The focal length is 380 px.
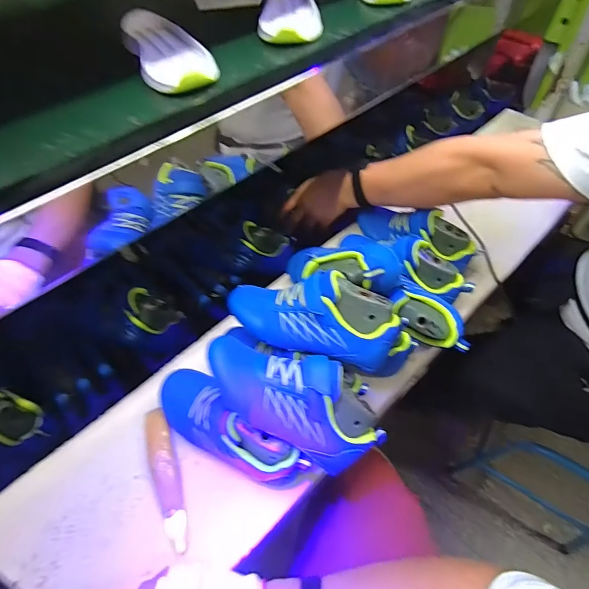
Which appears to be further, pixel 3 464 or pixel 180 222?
pixel 180 222

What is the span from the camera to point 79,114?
0.412 meters

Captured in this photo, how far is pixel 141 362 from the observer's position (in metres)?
0.625

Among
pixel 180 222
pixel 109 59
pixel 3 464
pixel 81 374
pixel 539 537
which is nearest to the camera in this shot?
pixel 3 464

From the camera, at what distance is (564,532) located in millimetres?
1010

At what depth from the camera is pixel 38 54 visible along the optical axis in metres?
0.721

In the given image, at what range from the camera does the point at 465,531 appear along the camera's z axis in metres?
1.014

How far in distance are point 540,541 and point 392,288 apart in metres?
1.000

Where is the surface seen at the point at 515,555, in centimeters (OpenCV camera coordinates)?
(56.1, 66.3, 96.4)

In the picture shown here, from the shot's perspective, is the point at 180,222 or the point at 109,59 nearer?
the point at 180,222

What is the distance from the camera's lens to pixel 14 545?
43.7 centimetres

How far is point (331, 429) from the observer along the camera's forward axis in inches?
15.99

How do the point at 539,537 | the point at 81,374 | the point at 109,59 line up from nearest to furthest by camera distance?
the point at 81,374
the point at 109,59
the point at 539,537

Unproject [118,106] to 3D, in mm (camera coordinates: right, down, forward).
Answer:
(-193, -207, 417)

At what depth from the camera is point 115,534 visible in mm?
440

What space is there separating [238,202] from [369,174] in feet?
0.981

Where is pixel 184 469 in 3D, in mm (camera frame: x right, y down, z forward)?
(-137, 218, 474)

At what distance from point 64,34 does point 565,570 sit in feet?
5.421

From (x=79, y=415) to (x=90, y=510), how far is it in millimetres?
189

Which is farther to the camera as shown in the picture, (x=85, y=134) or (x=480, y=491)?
(x=480, y=491)

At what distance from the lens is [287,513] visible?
0.449 m

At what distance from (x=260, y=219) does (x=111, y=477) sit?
55.1 centimetres

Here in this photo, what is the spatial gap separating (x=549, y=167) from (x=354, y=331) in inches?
11.87
